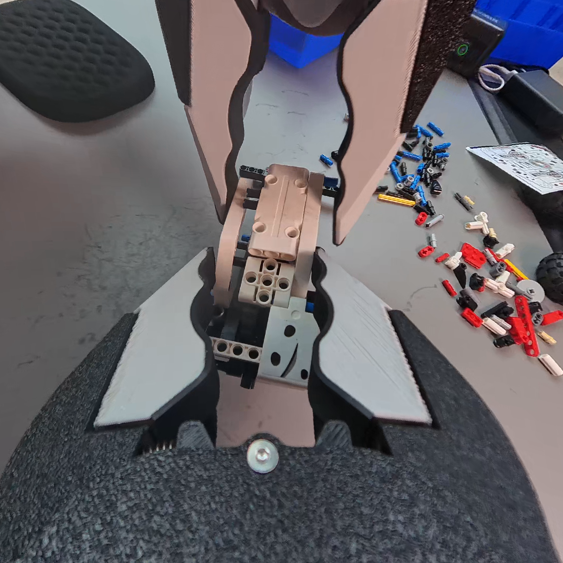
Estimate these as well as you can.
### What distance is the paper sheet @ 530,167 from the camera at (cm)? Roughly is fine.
Roughly 33 centimeters from the viewpoint.

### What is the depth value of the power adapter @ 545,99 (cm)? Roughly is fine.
It's roughly 40 centimeters from the lens.

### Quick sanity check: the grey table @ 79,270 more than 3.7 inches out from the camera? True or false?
true

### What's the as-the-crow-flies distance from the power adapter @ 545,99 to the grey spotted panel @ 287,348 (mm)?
About 530 millimeters.

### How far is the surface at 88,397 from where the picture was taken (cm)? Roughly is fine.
The camera is 6 centimeters from the surface at 88,397.

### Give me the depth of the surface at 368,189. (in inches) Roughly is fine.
Around 5 inches.

